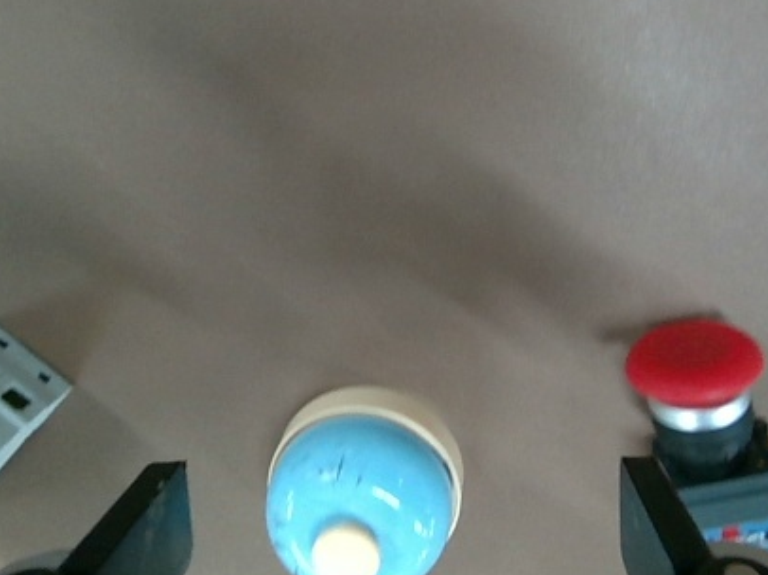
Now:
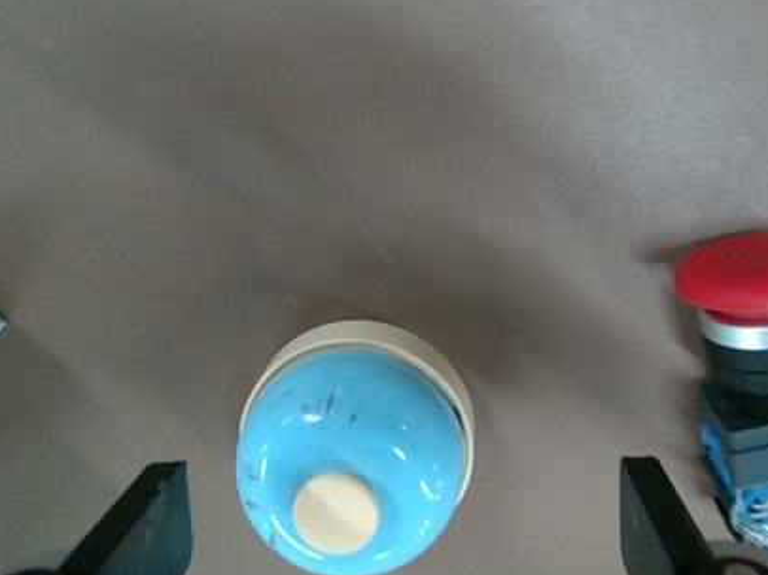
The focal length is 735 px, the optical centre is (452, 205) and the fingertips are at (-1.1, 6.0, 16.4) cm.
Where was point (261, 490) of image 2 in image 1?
[287, 535]
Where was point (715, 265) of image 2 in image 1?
[660, 354]
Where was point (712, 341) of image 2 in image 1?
[656, 419]
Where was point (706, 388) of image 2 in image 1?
[656, 448]
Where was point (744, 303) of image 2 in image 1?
[682, 390]
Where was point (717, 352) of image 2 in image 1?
[660, 428]
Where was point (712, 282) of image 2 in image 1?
[654, 372]
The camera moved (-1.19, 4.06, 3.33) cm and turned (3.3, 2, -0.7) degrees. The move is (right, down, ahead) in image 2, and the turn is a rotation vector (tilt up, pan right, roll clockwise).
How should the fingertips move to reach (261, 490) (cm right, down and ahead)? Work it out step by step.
Same point in image 1: (287, 535)
Lens distortion: small
Corrected for the turn = (287, 535) rotated by (-3.3, -2, 0.7) degrees = (250, 588)
Shift in y = 588 - 490 = 98 px
Pixels from centre = 588 - 205 = 383 px
Depth = (focal length * move down - pixels from centre * move ahead) / shift = (735 * 4.06 - 383 * 3.33) / 98 = (2984.1 - 1275.39) / 98 = 1708.71 / 98 = 17.4 cm
Right of the camera = (x - centre x) * depth / focal length = (261 - 452) * 17.4 / 735 = -4.5 cm
Down from the camera = (y - centre y) * depth / focal length = (490 - 205) * 17.4 / 735 = 6.7 cm
Offset = (right, down, depth) - fingertips = (-4.5, 6.7, 17.4) - (-1.1, 6.0, 16.4) = (-3.4, 0.7, 1.0) cm
Between the fingers? maybe
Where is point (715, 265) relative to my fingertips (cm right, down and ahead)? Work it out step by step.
Same point in image 1: (660, 354)
Lens distortion: small
Corrected for the turn = (660, 354) rotated by (-3.3, -2, 0.7) degrees = (633, 399)
Shift in y = 399 - 265 = 134 px
Pixels from centre = 399 - 205 = 194 px
Depth = (focal length * move down - pixels from centre * move ahead) / shift = (735 * 4.06 - 194 * 3.33) / 134 = (2984.1 - 646.02) / 134 = 2338.08 / 134 = 17.4 cm
Right of the camera = (x - centre x) * depth / focal length = (715 - 452) * 17.4 / 735 = 6.2 cm
Down from the camera = (y - centre y) * depth / focal length = (265 - 205) * 17.4 / 735 = 1.4 cm
Offset = (right, down, depth) - fingertips = (6.2, 1.4, 17.4) - (-1.1, 6.0, 16.4) = (7.3, -4.6, 1.0) cm
Between the fingers? no
